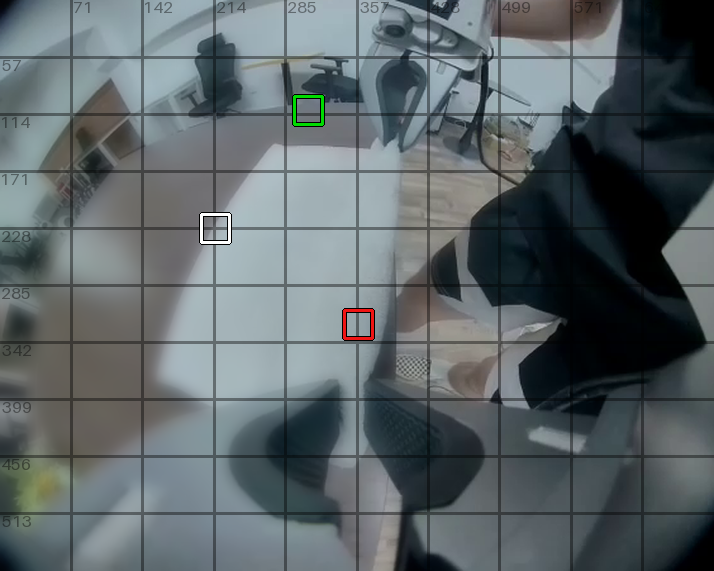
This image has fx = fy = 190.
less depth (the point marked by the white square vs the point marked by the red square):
point marked by the red square
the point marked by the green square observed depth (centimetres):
27.7
